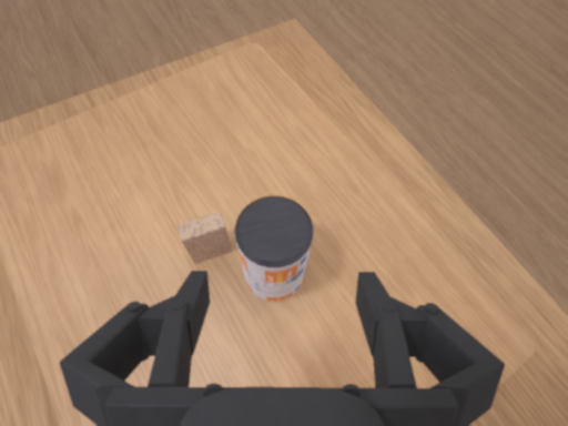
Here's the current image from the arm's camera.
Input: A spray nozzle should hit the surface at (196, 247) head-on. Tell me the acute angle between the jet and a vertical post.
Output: 90°.
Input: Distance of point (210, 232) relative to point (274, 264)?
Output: 0.096 m.
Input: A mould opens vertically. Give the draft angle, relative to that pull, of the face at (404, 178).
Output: 90°.
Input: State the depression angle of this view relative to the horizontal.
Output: 63°.
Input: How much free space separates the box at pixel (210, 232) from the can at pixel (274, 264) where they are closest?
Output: 0.021 m.
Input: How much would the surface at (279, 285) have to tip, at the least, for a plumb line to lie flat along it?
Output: 0°.
